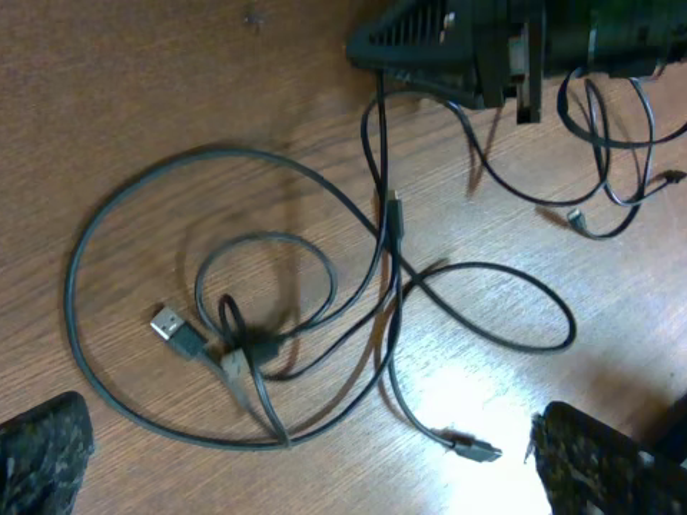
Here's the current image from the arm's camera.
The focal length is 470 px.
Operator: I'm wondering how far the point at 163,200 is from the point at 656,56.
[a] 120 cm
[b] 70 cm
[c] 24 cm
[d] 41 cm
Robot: [c] 24 cm
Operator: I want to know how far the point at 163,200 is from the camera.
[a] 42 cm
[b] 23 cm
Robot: [b] 23 cm
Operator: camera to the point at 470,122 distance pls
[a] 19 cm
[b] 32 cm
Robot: [b] 32 cm
